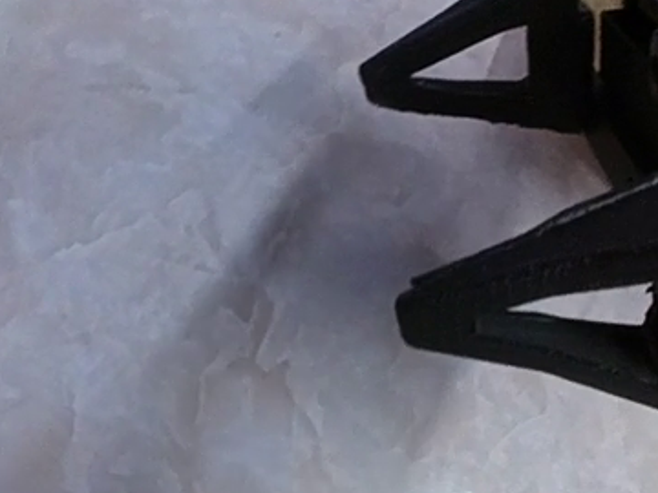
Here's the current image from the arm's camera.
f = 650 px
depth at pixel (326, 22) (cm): 30
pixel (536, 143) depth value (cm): 30
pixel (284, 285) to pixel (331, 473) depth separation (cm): 3
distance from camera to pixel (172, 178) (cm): 22
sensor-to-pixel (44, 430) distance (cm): 16
